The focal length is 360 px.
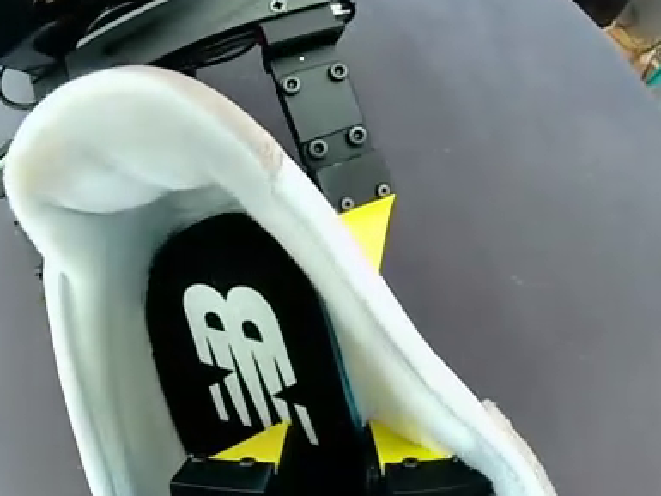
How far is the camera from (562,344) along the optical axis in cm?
15.1

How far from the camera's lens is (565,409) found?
0.462 ft

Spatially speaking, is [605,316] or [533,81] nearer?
[605,316]

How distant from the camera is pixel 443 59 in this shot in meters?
0.199

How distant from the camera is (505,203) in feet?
0.561

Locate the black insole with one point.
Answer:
(241, 356)

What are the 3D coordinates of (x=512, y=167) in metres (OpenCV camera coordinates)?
(0.099, -0.046, 0.178)

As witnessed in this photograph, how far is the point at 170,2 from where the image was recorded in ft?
0.247

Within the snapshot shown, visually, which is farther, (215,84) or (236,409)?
(215,84)

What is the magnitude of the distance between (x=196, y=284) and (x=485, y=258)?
12.7 centimetres

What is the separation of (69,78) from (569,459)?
0.256 metres

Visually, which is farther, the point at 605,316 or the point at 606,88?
the point at 606,88

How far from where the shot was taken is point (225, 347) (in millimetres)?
108

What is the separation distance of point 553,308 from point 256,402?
14.6 centimetres

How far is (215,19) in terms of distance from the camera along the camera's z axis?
7.9 centimetres

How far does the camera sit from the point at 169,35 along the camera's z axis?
0.078 metres

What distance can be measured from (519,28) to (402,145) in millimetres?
168

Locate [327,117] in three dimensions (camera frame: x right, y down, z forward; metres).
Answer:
(-0.001, -0.037, 0.098)
